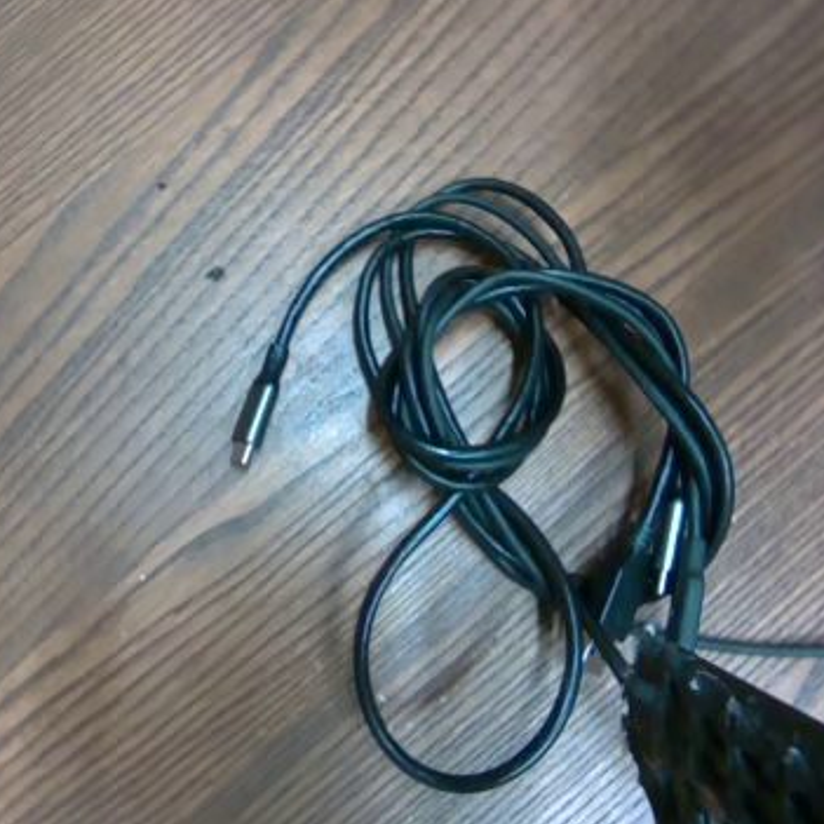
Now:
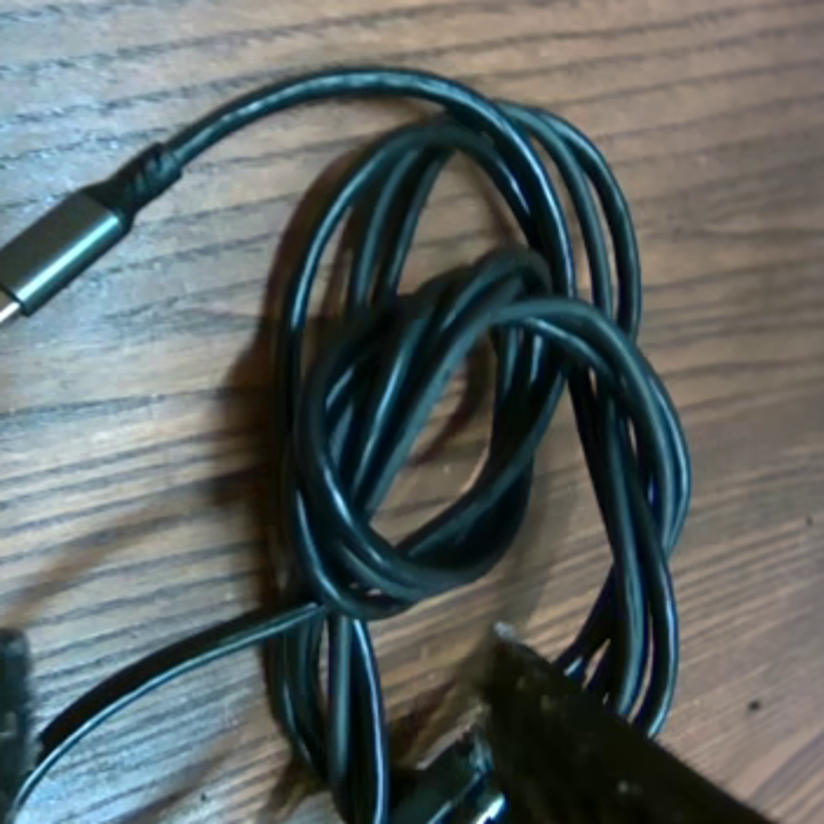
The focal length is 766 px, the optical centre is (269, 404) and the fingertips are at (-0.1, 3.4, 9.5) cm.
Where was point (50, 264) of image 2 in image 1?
[255, 420]
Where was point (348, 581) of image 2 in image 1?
[464, 475]
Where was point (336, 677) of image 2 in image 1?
[500, 526]
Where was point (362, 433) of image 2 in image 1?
[413, 405]
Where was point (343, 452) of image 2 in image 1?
[410, 421]
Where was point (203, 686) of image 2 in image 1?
[459, 572]
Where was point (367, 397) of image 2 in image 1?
[405, 388]
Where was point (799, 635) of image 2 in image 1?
out of view
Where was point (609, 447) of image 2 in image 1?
[600, 330]
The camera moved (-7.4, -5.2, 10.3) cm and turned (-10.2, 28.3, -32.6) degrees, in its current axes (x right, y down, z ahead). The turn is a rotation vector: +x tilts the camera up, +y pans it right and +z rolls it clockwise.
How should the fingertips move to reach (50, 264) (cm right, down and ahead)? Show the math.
Match in image 1: (255, 420)
Lens distortion: small
With the camera's turn undone = (255, 420) rotated by (10.2, -28.3, 32.6) degrees = (-107, 150)
Shift in x = -107 - 50 = -157 px
Pixels from centre = -107 - 269 = -376 px
Depth = (focal length × move right - pixels from centre × move ahead) / shift = (766 × (-7.4) - (-376) × 10.3) / (-157) = (-5668.4 - (-3872.8)) / (-157) = -1795.6 / (-157) = 11.4 cm
Right of the camera = (x - centre x) × depth / focal length = (50 - 269) × 11.4 / 766 = -3.3 cm
Down from the camera = (y - centre y) × depth / focal length = (264 - 404) × 11.4 / 766 = -2.1 cm
Offset = (right, down, depth) - fingertips = (-3.3, -2.1, 11.4) - (-0.1, 3.4, 9.5) = (-3.2, -5.5, 1.9) cm
Between the fingers? no
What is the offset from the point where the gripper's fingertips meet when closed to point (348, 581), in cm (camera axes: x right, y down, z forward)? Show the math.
Match in image 1: (464, 475)
Lens distortion: small
With the camera's turn undone = (464, 475) rotated by (10.2, -28.3, 32.6) degrees = (67, 329)
Shift in x = 67 - 348 = -281 px
Pixels from centre = 67 - 269 = -202 px
Depth = (focal length × move right - pixels from centre × move ahead) / shift = (766 × (-7.4) - (-202) × 10.3) / (-281) = (-5668.4 - (-2080.6)) / (-281) = -3587.8 / (-281) = 12.8 cm
Right of the camera = (x - centre x) × depth / focal length = (348 - 269) × 12.8 / 766 = 1.3 cm
Down from the camera = (y - centre y) × depth / focal length = (581 - 404) × 12.8 / 766 = 3.0 cm
Offset = (right, down, depth) - fingertips = (1.3, 3.0, 12.8) - (-0.1, 3.4, 9.5) = (1.4, -0.4, 3.3) cm
Between the fingers? no
